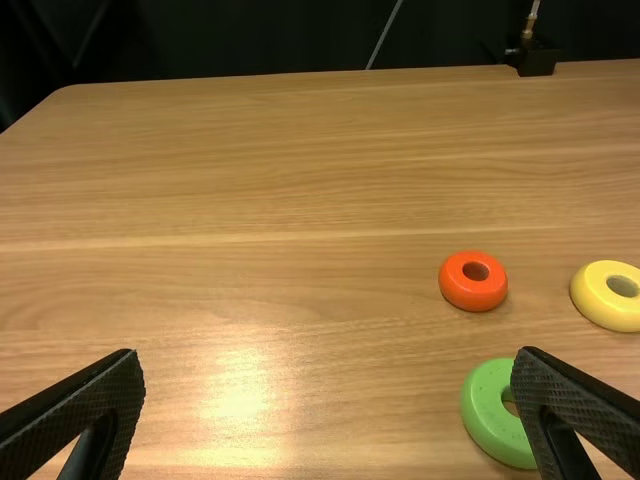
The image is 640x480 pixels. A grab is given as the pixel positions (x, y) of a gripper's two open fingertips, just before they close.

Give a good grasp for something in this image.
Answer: [[422, 272], [521, 305]]

